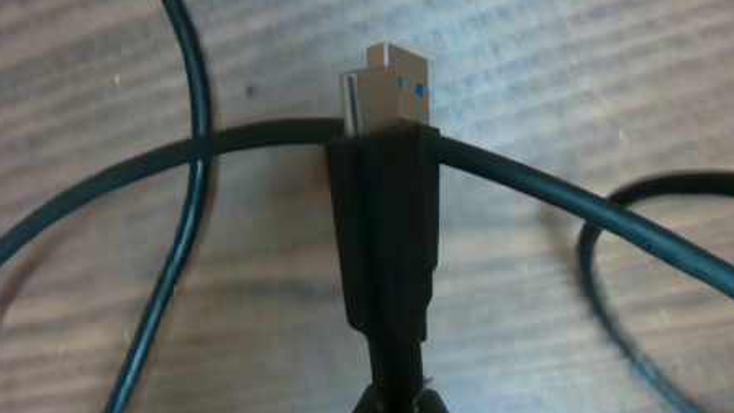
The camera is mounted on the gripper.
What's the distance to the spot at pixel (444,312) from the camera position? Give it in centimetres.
15.5 centimetres
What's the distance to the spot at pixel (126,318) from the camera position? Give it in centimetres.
15.5 centimetres
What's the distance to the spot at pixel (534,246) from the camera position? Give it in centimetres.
15.2 centimetres
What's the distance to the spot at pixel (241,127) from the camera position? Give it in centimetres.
14.8 centimetres
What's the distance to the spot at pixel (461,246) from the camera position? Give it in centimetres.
15.2 centimetres
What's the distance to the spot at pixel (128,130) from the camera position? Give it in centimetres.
14.9 centimetres
